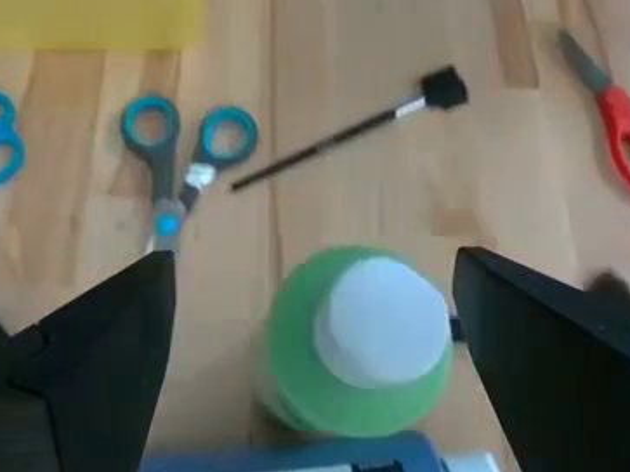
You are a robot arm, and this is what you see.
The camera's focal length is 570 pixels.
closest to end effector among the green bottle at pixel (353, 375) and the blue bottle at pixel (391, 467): the green bottle
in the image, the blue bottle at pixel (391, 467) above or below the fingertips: below
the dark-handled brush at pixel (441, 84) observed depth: 13in
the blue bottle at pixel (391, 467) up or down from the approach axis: down
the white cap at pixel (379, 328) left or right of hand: right
